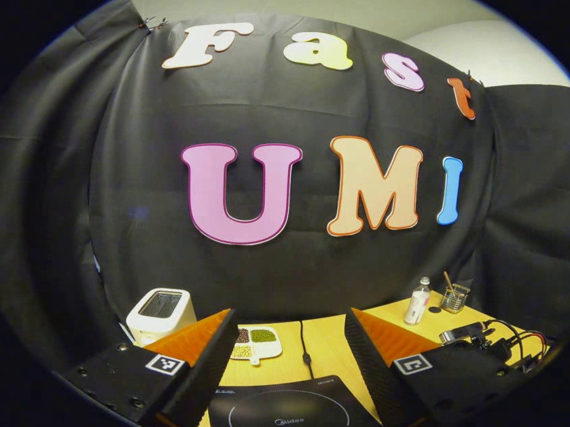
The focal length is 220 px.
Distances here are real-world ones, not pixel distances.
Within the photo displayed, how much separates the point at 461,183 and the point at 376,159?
0.45 meters

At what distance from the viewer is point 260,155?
0.50m

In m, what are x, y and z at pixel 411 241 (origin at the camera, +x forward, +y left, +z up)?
(0.624, -0.416, -0.104)

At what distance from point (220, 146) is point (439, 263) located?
0.90m

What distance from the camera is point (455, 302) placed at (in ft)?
1.68

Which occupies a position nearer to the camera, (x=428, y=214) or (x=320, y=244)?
(x=320, y=244)

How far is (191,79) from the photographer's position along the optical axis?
465 mm

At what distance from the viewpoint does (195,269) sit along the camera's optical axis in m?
0.53

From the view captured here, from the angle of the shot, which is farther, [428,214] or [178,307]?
[428,214]

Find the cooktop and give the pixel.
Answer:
[291,418]

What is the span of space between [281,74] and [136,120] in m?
0.44

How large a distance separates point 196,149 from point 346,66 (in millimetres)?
532

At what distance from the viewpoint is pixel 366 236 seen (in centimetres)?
58.4

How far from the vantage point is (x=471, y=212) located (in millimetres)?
679

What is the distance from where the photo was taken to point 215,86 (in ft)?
1.56

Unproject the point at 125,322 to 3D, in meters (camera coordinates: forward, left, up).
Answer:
(0.485, 0.538, -0.412)

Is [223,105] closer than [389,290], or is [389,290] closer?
[223,105]

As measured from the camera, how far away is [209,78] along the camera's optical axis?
47.2cm
